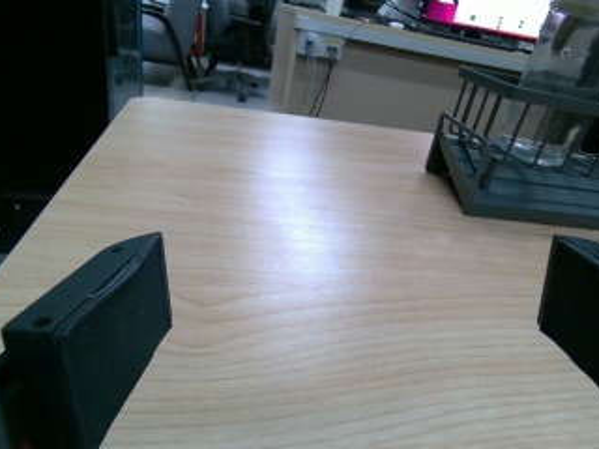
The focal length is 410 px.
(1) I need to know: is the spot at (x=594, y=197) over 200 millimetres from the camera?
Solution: yes
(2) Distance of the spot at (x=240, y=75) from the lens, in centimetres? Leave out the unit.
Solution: 329.1
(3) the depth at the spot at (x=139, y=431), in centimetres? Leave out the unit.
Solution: 13.5
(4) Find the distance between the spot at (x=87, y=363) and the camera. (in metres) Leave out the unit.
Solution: 0.064
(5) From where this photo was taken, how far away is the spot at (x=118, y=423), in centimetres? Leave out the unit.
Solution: 13.6
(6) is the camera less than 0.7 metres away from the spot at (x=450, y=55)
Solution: no
